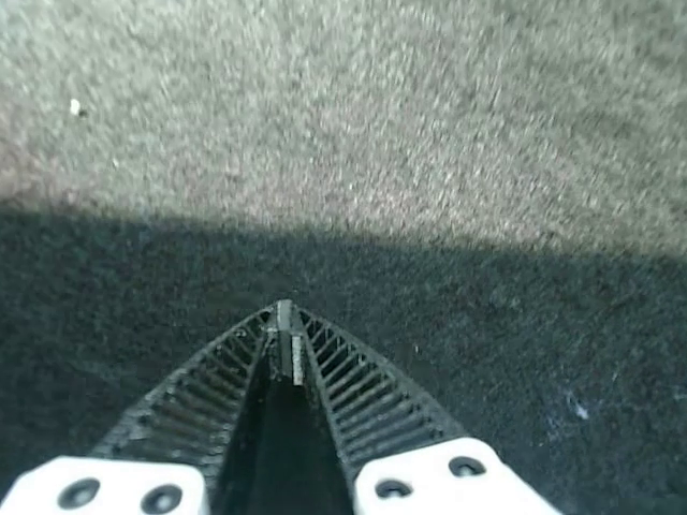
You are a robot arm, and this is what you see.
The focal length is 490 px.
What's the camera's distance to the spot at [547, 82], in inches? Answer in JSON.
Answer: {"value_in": 5.4}
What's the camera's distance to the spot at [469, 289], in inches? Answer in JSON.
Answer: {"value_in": 5.4}
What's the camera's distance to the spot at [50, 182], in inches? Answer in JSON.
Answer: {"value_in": 5.2}
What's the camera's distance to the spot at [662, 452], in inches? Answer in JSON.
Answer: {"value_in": 5.5}
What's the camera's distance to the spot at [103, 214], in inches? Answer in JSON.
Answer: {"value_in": 5.3}
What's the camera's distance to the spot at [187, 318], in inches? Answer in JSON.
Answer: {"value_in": 5.3}
